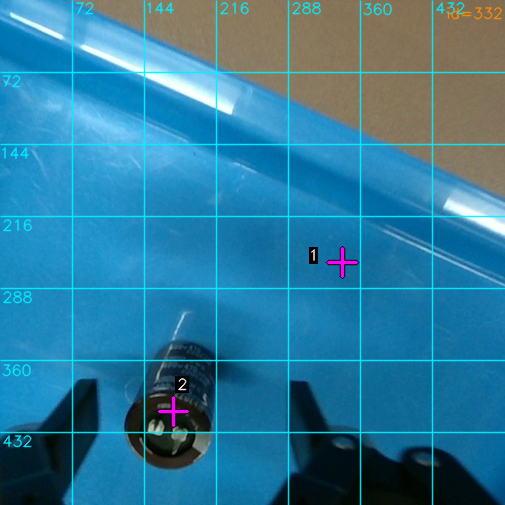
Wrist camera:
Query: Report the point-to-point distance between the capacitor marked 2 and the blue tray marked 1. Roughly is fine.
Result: 87 mm.
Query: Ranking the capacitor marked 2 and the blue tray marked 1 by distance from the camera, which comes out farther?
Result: The blue tray.
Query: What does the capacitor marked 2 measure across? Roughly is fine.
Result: 27 mm.
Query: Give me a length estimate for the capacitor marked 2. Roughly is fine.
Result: 51 mm.
